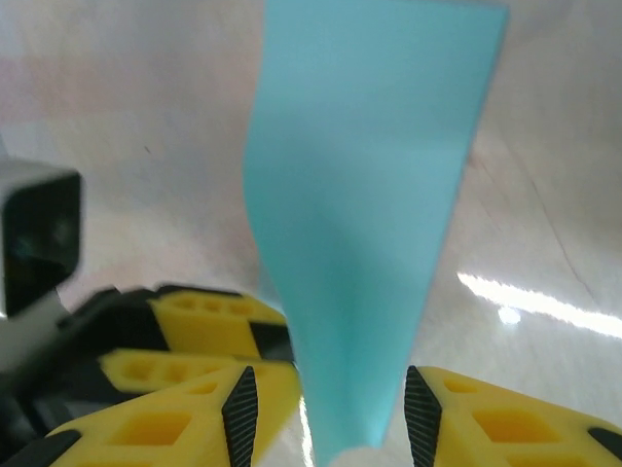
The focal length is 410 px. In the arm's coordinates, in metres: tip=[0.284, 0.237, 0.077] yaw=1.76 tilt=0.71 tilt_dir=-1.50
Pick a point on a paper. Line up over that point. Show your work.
Paper: pixel (370, 192)
Going straight down, the gripper lands at: (456, 278)
Gap right in the image ≈ -0.037 m
Gap up in the image ≈ 0.024 m
Image right, in the arm's axes = (cos(yaw), sin(yaw)) = (cos(1.76), sin(1.76)) = (-0.188, 0.982)
Image up, in the arm's axes = (-sin(yaw), cos(yaw)) = (-0.982, -0.188)
Move = gap right × image right + gap up × image up = -0.037 × (-0.188, 0.982) + 0.024 × (-0.982, -0.188) = (-0.017, -0.041) m
Target = tip + move = (0.284, 0.237) + (-0.017, -0.041) = (0.267, 0.196) m
Distance to move = √((-0.017)² + (-0.041)²) = 0.044 m
Lined up to begin with (within 0.02 m)? 0.044 ≥ 0.02, so no
